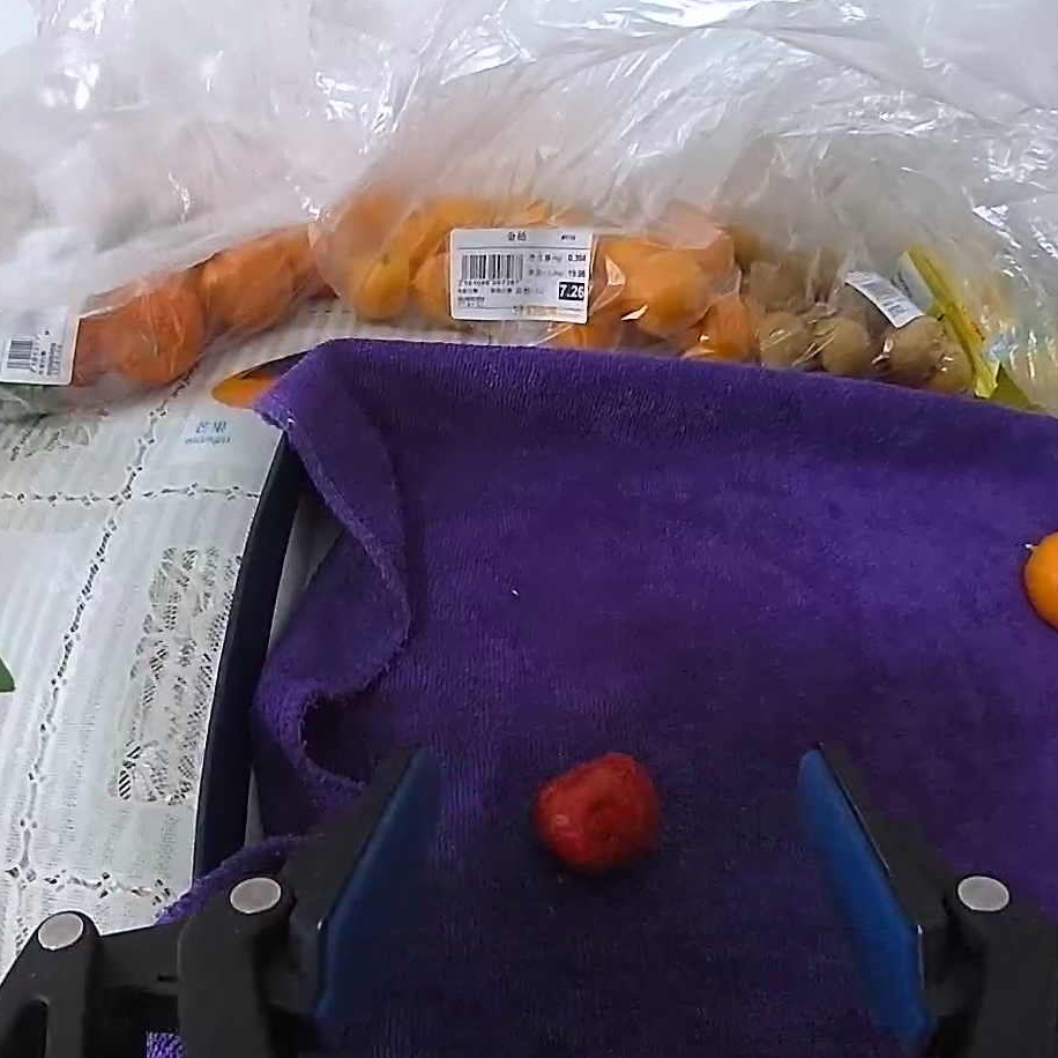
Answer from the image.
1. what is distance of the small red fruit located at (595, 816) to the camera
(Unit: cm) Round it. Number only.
13
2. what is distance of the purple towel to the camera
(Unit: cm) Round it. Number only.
20
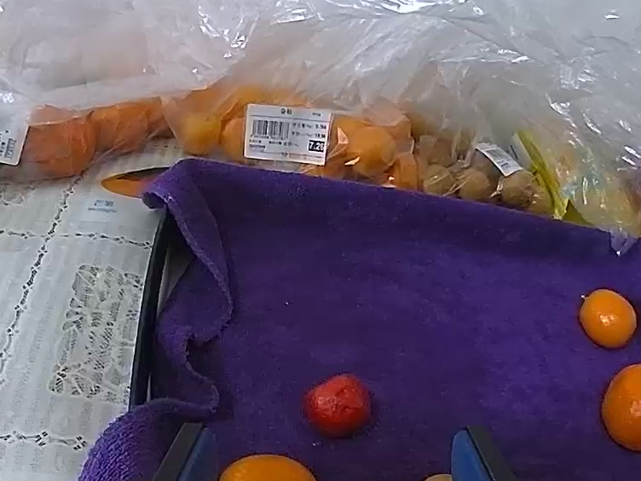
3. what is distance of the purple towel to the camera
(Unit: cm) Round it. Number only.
28
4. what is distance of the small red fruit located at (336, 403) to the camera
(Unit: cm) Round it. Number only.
19
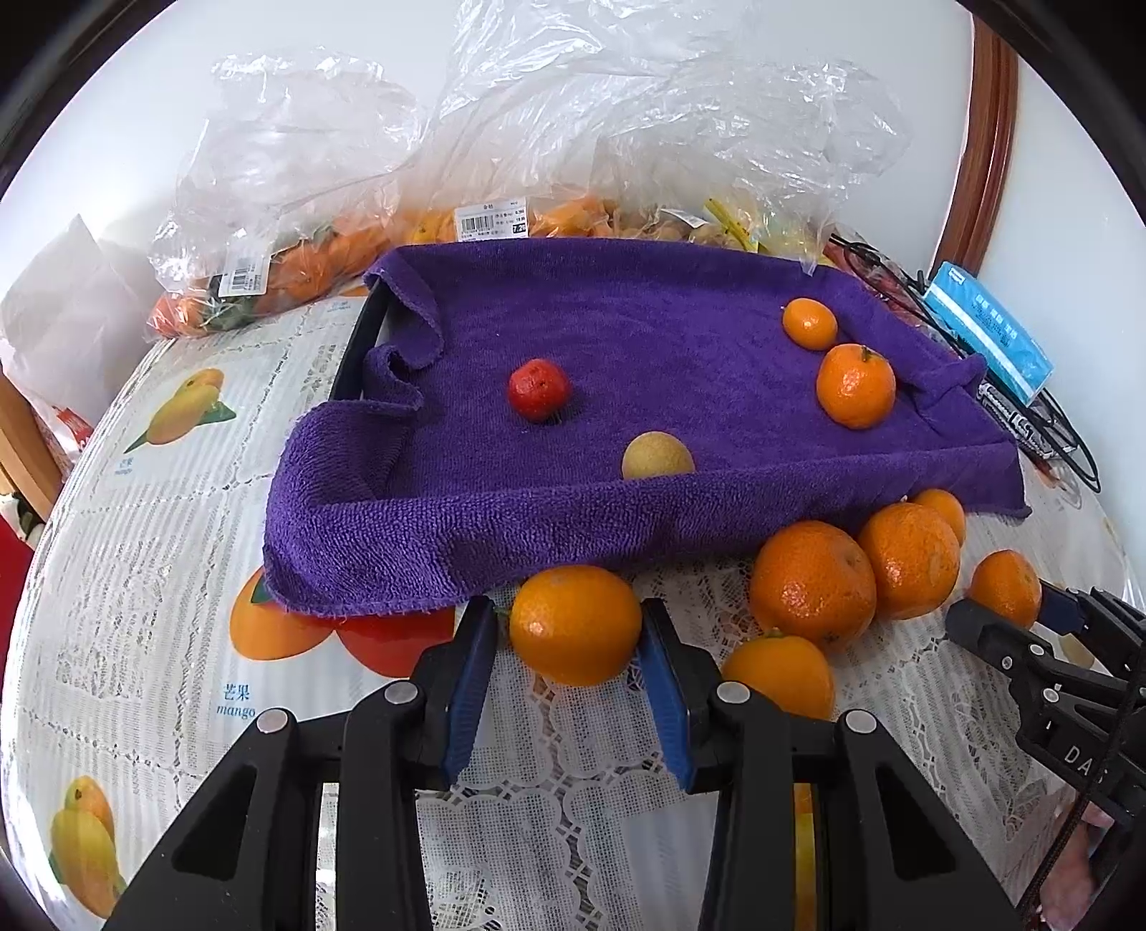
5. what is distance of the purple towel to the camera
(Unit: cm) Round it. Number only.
10
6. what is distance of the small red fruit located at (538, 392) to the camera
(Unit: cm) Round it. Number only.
16
